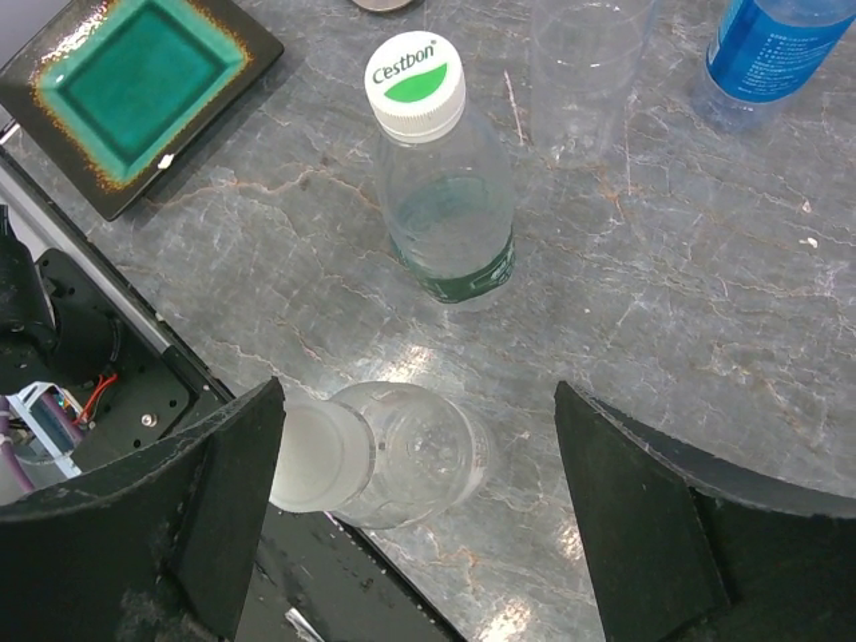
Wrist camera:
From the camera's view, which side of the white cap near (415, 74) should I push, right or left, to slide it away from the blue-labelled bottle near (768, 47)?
right
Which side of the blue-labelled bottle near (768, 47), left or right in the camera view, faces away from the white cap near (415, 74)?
right
